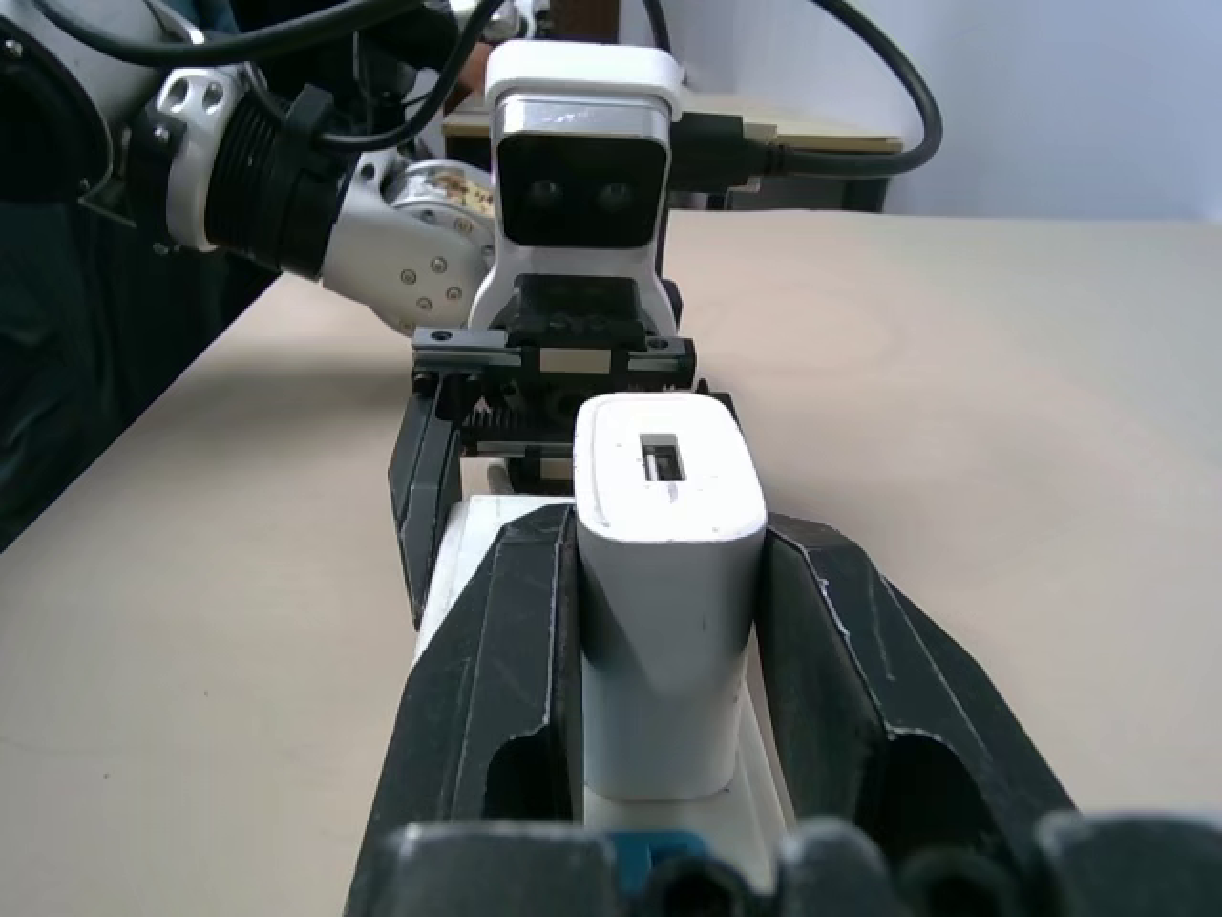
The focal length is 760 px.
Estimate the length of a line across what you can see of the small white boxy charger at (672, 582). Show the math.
Real size ≈ 5.5 cm
Opposite edges: (665, 394), (681, 797)
Size in pixels = sqrt((681 - 665)^2 + (797 - 394)^2) = 403 px
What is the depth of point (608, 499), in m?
0.09
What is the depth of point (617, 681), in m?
0.09
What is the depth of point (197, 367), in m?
0.34
